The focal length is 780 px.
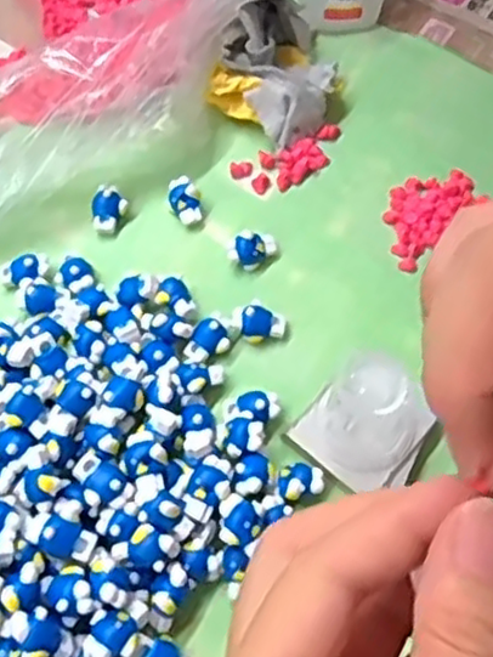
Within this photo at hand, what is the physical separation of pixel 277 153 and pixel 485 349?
23.3 cm

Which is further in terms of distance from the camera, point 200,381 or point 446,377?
point 200,381

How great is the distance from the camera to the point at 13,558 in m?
0.272

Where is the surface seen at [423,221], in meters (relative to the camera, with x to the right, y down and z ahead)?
(0.079, -0.048, 0.348)

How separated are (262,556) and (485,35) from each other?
0.315 meters

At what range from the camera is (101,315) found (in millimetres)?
325

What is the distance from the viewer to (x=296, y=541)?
7.65 inches

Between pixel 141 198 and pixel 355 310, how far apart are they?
111 mm

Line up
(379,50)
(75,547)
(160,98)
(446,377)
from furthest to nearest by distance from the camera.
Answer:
(379,50)
(160,98)
(75,547)
(446,377)

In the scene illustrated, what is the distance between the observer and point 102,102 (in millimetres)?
331

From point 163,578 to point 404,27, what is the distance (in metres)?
0.304

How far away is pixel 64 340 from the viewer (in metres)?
0.323

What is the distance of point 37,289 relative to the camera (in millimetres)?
330

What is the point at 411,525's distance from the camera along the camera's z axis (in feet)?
0.569

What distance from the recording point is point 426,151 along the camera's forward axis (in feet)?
1.211

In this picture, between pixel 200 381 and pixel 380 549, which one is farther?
pixel 200 381

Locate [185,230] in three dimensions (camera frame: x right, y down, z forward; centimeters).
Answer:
(-2.8, -4.5, 35.3)

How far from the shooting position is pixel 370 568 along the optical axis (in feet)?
0.559

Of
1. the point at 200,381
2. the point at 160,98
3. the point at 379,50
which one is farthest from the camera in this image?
the point at 379,50

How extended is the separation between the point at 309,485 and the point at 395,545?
0.395 ft

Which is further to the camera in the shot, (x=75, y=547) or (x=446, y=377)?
(x=75, y=547)

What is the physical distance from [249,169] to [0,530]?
189mm

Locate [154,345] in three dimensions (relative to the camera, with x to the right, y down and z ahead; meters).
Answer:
(-0.037, 0.006, 0.318)
